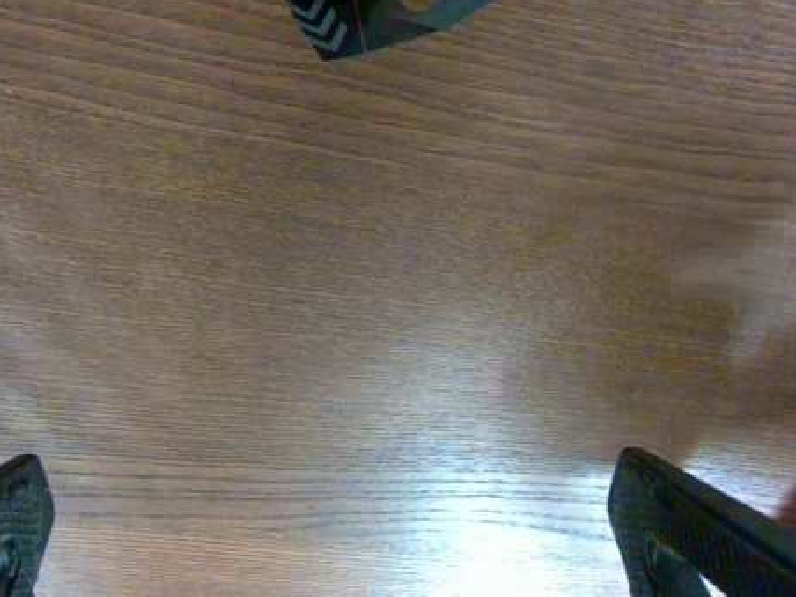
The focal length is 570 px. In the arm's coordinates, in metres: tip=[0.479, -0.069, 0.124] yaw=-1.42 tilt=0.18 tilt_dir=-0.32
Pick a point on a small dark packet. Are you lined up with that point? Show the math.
Small dark packet: at (365, 6)
Spot straight below the gripper: (305, 268)
Offset right in the image ≈ 0.018 m
Offset up in the image ≈ 0.089 m
Image right, in the arm's axes = (cos(yaw), sin(yaw)) = (cos(-1.42), sin(-1.42)) = (0.150, -0.989)
Image up, in the arm's axes = (-sin(yaw), cos(yaw)) = (0.989, 0.150)
Move = offset right * image right + offset up * image up = 0.018 * (0.150, -0.989) + 0.089 * (0.989, 0.150) = (0.091, -0.004) m
Target = tip + move = (0.479, -0.069) + (0.091, -0.004) = (0.570, -0.073) m
Length of the move = sqrt(0.091^2 + (-0.004)^2) = 0.091 m
Lined up (within 0.02 m)? 0.091 >= 0.02, so no
